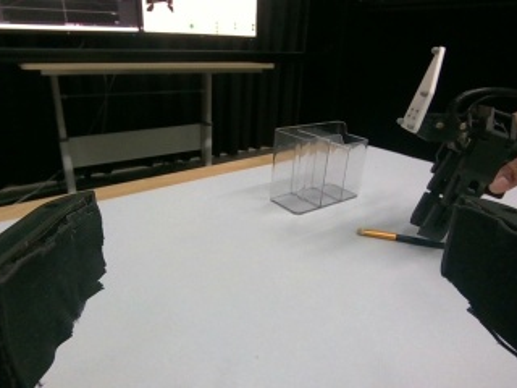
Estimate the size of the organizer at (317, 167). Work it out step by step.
Actual span ≈ 12.7 cm
Opposite edges: (319, 123), (319, 209)
Span in pixels = 209 - 123 = 86 px
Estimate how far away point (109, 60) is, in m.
1.065
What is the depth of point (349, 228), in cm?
43.2
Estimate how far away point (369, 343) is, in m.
0.263
